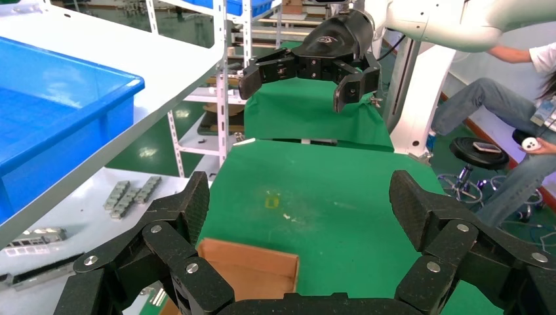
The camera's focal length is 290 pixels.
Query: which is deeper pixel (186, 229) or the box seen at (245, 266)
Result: the box seen at (245, 266)
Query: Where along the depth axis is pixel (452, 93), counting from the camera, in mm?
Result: 3524 mm
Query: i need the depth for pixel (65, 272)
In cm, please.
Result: 60.8 cm
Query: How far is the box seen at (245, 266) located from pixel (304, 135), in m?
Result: 0.996 m
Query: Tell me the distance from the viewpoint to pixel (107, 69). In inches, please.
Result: 14.2 in
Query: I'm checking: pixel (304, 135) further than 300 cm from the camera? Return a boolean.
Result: false
